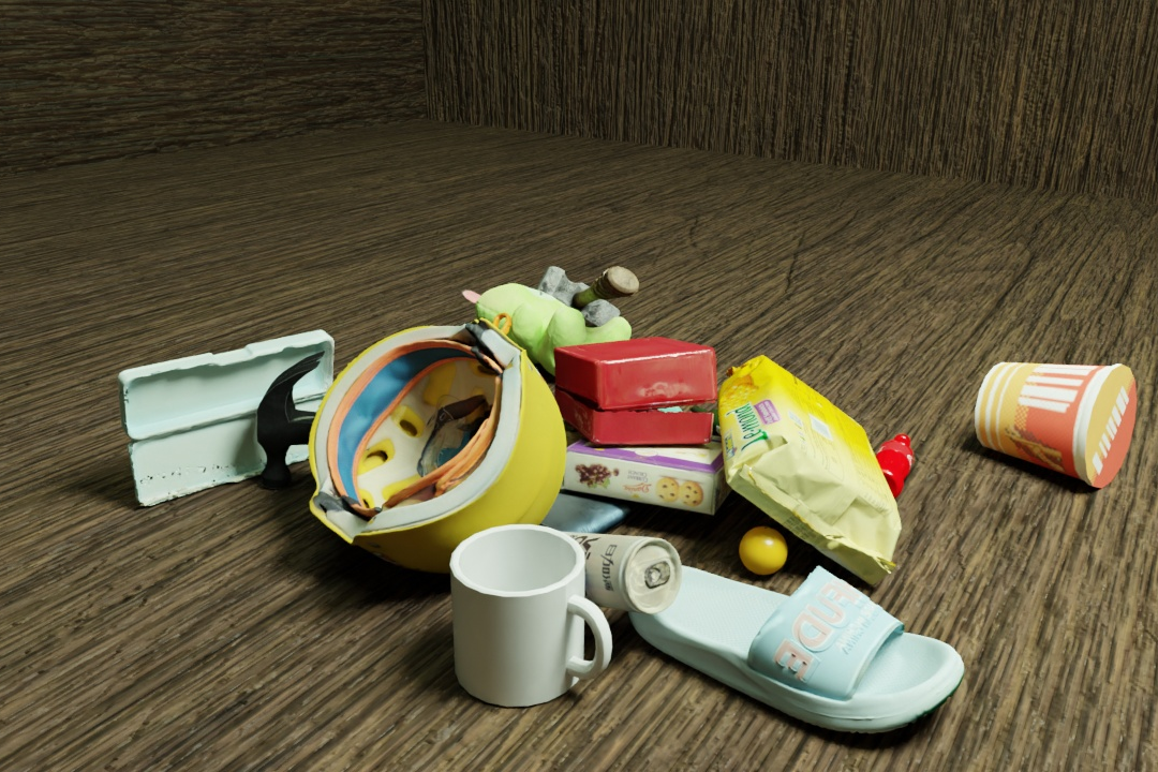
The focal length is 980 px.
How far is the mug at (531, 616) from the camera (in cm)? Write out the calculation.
Opposite edges: (531, 525), (531, 706)
Actual span ≈ 12.5 cm
Span in the image = 706 - 525 = 181 px
Depth = focal length × actual span / span in the image = 980 × 12.5 / 181 = 67.7 cm
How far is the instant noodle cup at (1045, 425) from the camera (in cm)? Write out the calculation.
Opposite edges: (974, 423), (1135, 423)
Actual span ≈ 16.7 cm
Span in the image = 1135 - 974 = 161 px
Depth = focal length × actual span / span in the image = 980 × 16.7 / 161 = 101.7 cm
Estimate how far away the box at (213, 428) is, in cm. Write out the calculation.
Opposite edges: (124, 423), (333, 379)
Actual span ≈ 20.2 cm
Span in the image = √((333 - 124)² + (423 - 379)²) = 214 px
Depth = focal length × actual span / span in the image = 980 × 20.2 / 214 = 92.5 cm
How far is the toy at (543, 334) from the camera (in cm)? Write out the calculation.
Opposite edges: (477, 295), (631, 337)
Actual span ≈ 20.0 cm
Span in the image = √((631 - 477)² + (337 - 295)²) = 160 px
Depth = focal length × actual span / span in the image = 980 × 20.0 / 160 = 122.5 cm
